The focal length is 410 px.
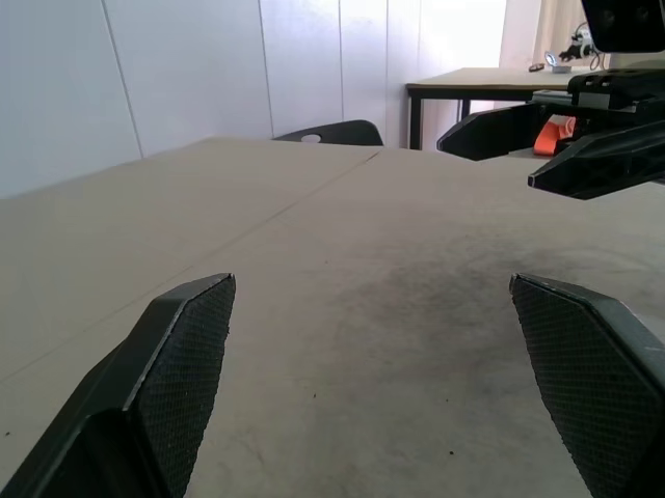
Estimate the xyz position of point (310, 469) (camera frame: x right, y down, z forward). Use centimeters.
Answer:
(-0.9, 9.0, 16.6)

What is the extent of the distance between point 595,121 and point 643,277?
14.6cm

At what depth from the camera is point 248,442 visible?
0.592 ft

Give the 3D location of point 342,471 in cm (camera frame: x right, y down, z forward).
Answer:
(0.4, 9.0, 16.5)

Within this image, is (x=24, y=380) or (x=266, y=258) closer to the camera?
(x=24, y=380)

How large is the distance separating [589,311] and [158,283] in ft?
1.016

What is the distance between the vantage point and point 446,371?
21.0 centimetres

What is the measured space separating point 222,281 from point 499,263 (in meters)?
0.265

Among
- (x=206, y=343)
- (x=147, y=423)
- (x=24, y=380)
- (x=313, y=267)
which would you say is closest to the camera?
(x=147, y=423)

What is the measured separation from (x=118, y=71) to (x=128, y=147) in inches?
4.92

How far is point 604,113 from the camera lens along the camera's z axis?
0.197 m

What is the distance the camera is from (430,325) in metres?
0.247

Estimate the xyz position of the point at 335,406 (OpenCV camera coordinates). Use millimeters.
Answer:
(1, 75, 196)

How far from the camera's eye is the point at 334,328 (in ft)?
0.824

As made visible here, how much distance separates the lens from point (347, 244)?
0.364 metres

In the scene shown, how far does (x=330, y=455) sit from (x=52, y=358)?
0.185 meters

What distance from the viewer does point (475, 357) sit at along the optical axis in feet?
0.719

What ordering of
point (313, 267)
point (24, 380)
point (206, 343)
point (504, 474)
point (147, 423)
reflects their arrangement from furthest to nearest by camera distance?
point (313, 267), point (24, 380), point (504, 474), point (206, 343), point (147, 423)

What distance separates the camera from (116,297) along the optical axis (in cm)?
30.6

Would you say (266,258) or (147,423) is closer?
(147,423)

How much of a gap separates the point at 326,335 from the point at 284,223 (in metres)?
0.197

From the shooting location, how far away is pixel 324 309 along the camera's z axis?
0.270 meters

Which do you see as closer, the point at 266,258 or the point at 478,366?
the point at 478,366
